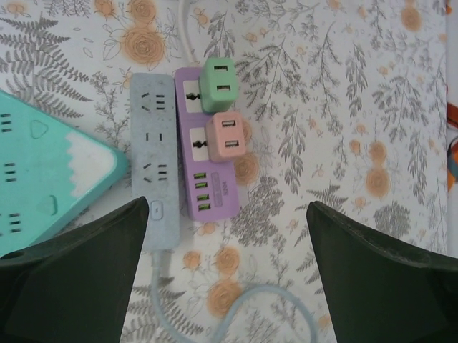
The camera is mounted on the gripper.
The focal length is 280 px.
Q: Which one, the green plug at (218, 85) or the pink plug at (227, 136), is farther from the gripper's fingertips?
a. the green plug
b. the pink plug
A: a.
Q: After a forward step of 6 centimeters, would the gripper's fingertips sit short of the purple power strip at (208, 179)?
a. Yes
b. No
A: a.
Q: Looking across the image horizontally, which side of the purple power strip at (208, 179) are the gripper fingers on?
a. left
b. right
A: b.
